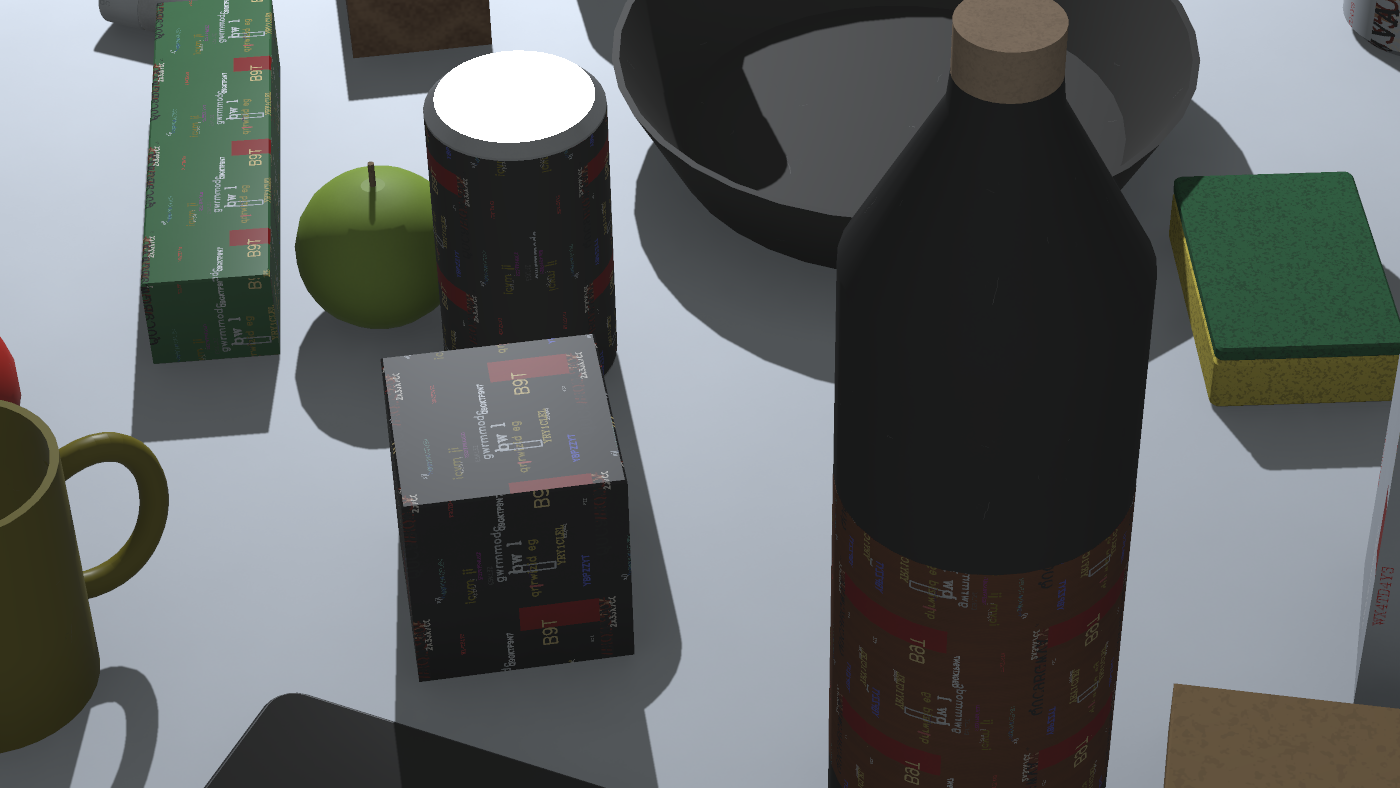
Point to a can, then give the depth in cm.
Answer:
(521,202), 110.4 cm

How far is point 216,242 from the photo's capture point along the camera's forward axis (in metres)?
1.19

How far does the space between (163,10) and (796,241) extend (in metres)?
0.30

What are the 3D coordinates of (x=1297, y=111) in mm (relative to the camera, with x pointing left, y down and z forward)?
(-252, -119, 1310)

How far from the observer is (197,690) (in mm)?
1059

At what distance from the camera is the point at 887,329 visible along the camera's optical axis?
0.83 m

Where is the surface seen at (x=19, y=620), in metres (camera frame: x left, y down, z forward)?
(0.221, 0.073, 1.007)

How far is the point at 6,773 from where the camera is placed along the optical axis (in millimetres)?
1031

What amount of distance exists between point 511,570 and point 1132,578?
0.733 feet

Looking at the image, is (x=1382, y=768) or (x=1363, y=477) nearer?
(x=1382, y=768)

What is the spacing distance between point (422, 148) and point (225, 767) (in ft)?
1.19

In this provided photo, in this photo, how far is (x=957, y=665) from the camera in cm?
89.6

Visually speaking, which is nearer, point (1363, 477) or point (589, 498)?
point (589, 498)

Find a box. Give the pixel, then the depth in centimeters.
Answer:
(510, 507), 101.5 centimeters

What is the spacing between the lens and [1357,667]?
1047 millimetres

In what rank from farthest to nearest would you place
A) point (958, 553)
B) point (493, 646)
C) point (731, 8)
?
1. point (731, 8)
2. point (493, 646)
3. point (958, 553)

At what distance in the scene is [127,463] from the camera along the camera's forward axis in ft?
3.42

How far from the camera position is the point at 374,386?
1.18 m

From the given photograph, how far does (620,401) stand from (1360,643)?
29.3cm
